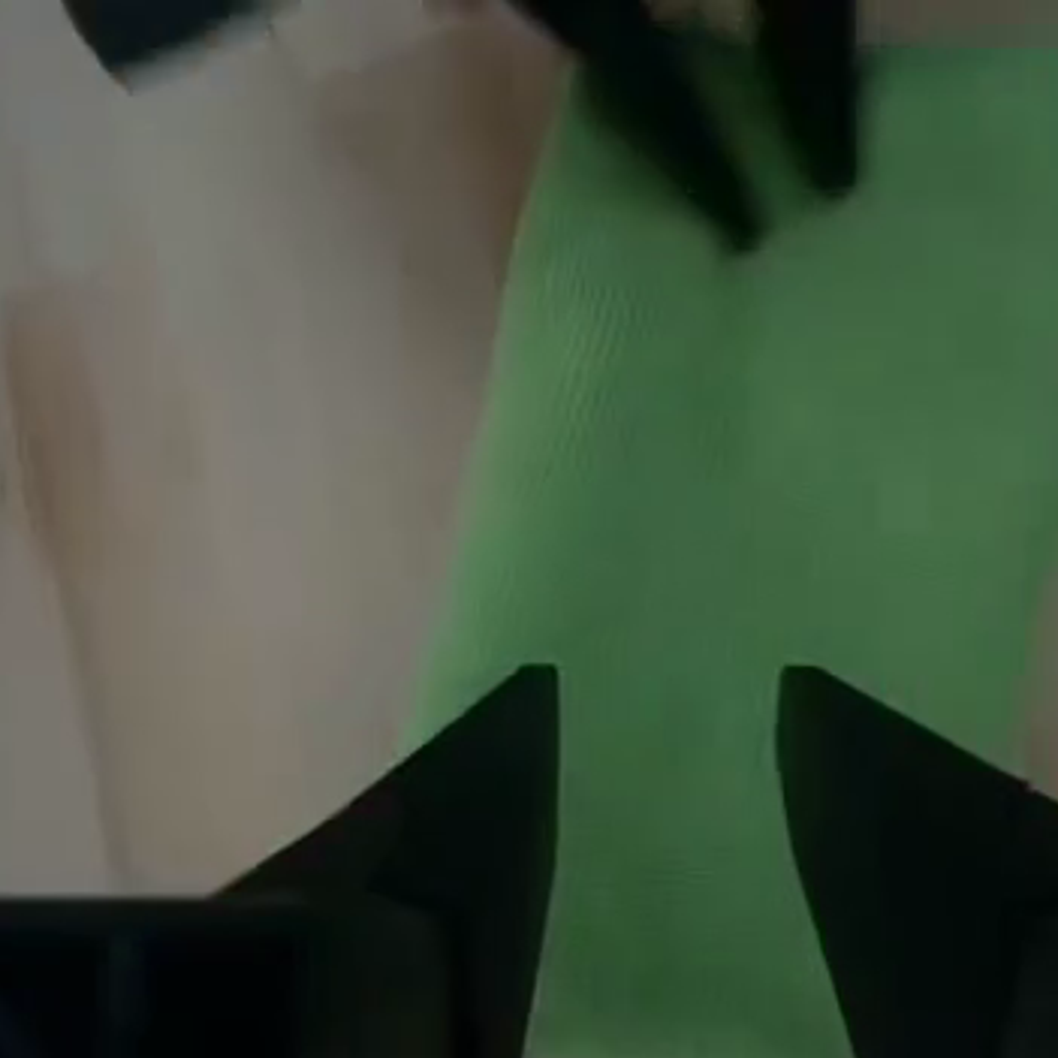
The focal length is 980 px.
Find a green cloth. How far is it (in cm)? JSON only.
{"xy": [782, 438], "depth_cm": 19.9}
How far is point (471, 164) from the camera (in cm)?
22.1
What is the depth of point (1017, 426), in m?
0.191
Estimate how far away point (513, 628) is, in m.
0.202
